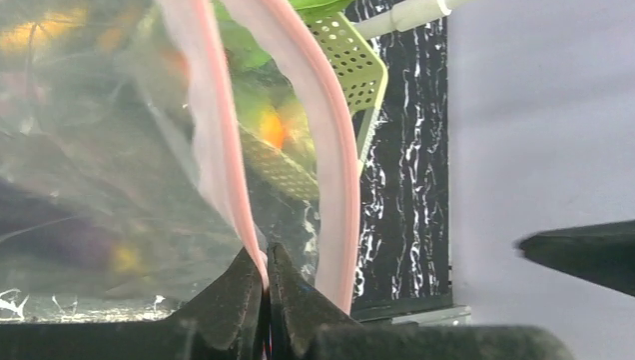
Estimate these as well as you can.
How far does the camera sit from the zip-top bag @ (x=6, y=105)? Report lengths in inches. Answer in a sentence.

From where the picture was taken, the zip-top bag @ (x=6, y=105) is about 12.6 inches away.

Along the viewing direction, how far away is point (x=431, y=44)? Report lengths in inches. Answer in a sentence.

In camera coordinates, point (x=431, y=44) has a depth of 34.0 inches.

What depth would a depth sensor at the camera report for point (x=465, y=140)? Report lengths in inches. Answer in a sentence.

Point (x=465, y=140) lies at roughly 36.1 inches from the camera.

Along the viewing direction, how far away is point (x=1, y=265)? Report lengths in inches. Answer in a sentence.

The photo places point (x=1, y=265) at a depth of 12.5 inches.

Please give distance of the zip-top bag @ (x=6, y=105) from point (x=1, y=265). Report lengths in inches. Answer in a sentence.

The zip-top bag @ (x=6, y=105) and point (x=1, y=265) are 5.1 inches apart.

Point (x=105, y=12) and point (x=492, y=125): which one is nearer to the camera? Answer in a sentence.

Comparing how far point (x=105, y=12) and point (x=492, y=125) are from the camera, the nearer is point (x=105, y=12).

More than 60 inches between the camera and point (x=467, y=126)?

nope

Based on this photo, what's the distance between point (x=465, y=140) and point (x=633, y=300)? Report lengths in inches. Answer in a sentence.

Measured point to point, point (x=465, y=140) and point (x=633, y=300) are 15.3 inches apart.

